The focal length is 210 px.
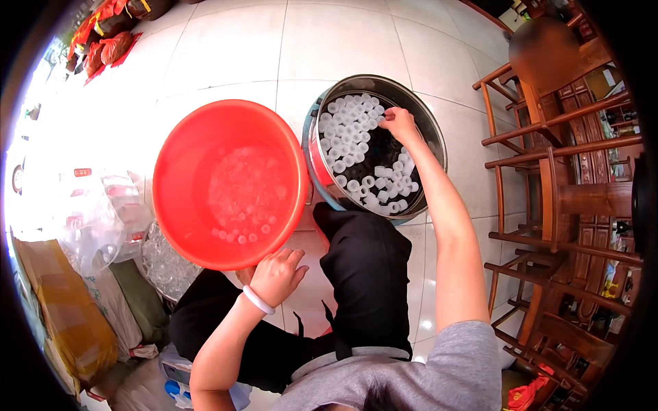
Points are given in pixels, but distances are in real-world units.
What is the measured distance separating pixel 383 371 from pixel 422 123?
1.759 ft

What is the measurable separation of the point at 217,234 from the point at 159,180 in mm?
223

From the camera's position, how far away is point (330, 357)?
322 mm

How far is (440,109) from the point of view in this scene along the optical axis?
80.0cm

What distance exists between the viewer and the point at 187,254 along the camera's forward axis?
367 mm

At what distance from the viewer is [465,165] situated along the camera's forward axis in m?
0.822

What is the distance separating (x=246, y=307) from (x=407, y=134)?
0.415m

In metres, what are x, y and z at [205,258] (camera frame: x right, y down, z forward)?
(-0.277, 0.119, 0.410)

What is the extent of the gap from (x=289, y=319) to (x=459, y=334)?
0.690 metres

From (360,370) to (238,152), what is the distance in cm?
56.5

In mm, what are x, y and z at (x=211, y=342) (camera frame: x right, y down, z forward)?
(-181, 213, 240)

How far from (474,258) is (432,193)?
0.439 ft

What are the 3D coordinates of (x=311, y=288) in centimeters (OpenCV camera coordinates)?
(-5.5, 29.3, 71.0)

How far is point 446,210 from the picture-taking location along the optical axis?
0.295m

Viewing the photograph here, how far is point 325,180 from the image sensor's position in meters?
0.398

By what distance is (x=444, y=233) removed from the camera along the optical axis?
0.957 feet

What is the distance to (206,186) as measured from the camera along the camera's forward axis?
562 mm

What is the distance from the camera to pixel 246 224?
1.980 ft
